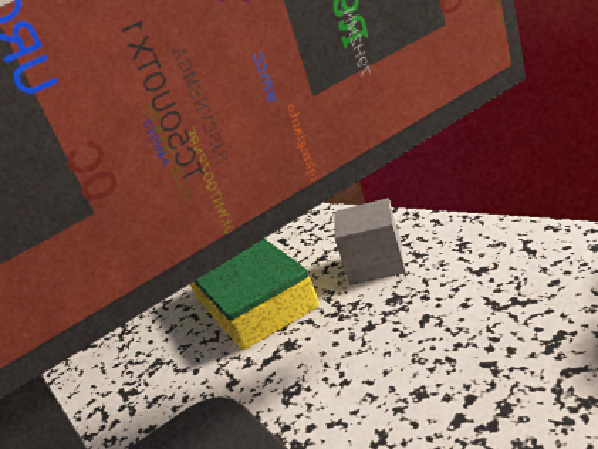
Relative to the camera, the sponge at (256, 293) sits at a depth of 43.5 cm.
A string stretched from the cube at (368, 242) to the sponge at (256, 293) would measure 8.3 cm.
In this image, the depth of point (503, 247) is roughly 45.5 cm.
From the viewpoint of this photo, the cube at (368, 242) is 45.1 cm away.
